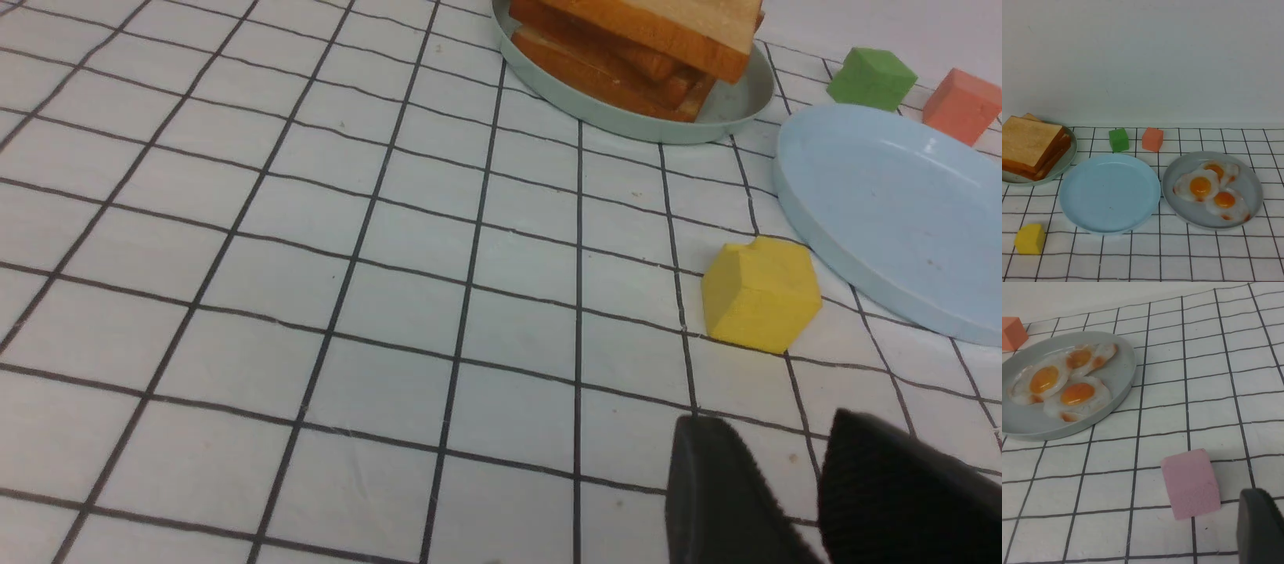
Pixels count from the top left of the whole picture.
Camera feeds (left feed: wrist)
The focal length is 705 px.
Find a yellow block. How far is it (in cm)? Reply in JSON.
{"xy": [759, 293], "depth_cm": 29.4}
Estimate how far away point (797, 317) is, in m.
0.30
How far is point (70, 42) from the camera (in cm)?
35.5
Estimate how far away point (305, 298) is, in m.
0.28
